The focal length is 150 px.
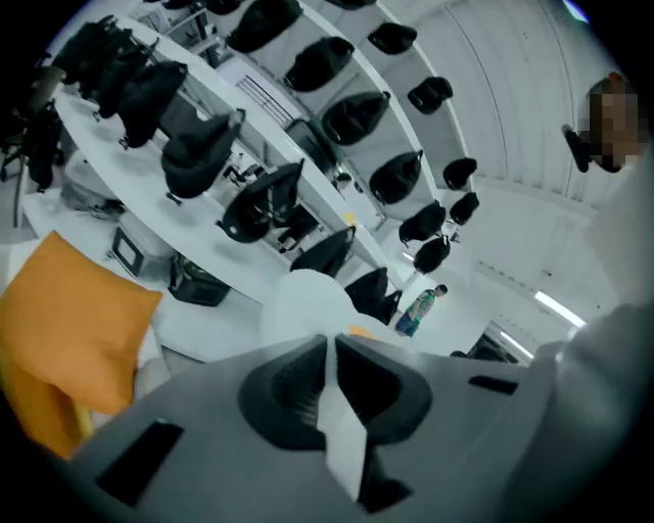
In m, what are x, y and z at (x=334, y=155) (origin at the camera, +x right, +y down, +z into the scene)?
(0.028, -0.434, 0.568)

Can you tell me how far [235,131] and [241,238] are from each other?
0.262 m

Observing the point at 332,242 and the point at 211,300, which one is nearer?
the point at 332,242

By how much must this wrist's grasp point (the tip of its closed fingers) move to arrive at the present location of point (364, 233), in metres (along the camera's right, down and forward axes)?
(0.122, -0.149, 0.427)

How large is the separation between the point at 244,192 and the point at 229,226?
90 millimetres

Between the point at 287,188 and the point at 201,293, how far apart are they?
27.70 inches

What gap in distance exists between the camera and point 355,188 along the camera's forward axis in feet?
3.800

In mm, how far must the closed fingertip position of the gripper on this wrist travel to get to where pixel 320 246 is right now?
358

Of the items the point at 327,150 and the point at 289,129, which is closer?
the point at 289,129

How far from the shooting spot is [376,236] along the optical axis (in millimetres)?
1256

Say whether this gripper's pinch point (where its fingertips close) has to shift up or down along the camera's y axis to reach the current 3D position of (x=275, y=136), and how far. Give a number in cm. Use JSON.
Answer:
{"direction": "up", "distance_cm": 36.4}

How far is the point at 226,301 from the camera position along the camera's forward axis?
85.5cm

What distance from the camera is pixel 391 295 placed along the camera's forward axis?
758 mm

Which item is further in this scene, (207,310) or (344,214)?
(207,310)

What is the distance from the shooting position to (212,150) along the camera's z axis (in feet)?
0.760

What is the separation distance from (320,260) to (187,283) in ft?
2.123

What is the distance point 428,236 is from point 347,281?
743mm

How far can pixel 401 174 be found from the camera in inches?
16.85

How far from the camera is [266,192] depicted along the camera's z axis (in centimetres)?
32.3

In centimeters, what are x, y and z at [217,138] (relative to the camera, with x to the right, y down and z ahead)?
(-23.4, -25.9, 23.3)

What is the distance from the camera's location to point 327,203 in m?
0.443

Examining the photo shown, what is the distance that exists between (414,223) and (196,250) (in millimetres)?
771

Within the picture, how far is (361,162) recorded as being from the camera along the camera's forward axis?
0.876 meters

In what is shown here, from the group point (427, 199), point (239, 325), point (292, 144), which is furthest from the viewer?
point (239, 325)

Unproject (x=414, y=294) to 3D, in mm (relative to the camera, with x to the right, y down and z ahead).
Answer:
(2640, 1058, 4290)

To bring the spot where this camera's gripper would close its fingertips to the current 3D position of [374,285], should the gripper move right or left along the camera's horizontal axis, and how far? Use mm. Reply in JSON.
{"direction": "right", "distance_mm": 171}

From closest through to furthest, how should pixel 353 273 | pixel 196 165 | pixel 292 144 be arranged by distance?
pixel 196 165 < pixel 292 144 < pixel 353 273
